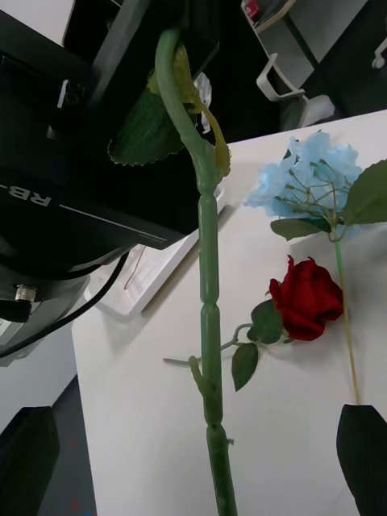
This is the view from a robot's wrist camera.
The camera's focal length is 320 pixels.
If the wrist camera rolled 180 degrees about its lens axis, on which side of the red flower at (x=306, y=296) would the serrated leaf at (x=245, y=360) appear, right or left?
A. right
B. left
A.
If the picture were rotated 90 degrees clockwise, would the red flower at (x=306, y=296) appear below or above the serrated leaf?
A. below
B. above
A.
